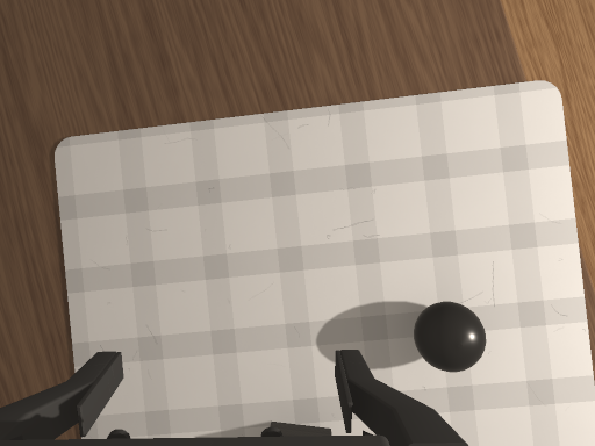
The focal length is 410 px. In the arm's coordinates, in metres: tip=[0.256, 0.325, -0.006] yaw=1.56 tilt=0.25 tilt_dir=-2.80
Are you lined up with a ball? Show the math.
Ball: pixel (450, 336)
Where the gripper would land: (264, 310)
Error right in the image ≈ 0.096 m
Error up in the image ≈ -0.004 m
Image right, in the arm's axes = (cos(yaw), sin(yaw)) = (cos(1.56), sin(1.56)) = (0.011, 1.000)
Image up, in the arm's axes = (-sin(yaw), cos(yaw)) = (-1.000, 0.011)
Move = error right × image right + error up × image up = 0.096 × (0.011, 1.000) + (-0.004) × (-1.000, 0.011) = (0.005, 0.096) m
Target = tip + move = (0.256, 0.325) + (0.005, 0.096) = (0.261, 0.421) m
Distance to move = √(0.005² + 0.096²) = 0.096 m
Lined up (within 0.02 m)? 0.096 ≥ 0.02, so no
